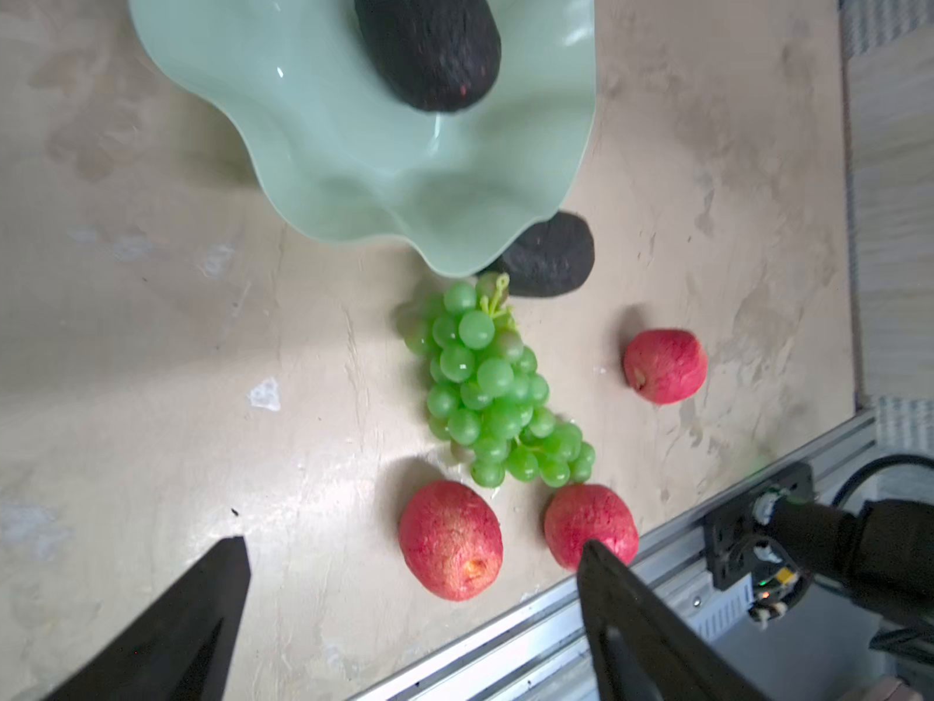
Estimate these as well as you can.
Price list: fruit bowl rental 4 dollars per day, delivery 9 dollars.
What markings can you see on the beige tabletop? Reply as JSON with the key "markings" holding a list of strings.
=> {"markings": ["blotchy stains", "scratches"]}
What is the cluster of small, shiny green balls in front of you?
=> It is a bunch of green grapes.
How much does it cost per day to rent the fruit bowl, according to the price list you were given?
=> Renting the fruit bowl costs 4 dollars per day.
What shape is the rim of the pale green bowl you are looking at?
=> Wavy, with scalloped edges
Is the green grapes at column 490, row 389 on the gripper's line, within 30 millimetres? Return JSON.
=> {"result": false}
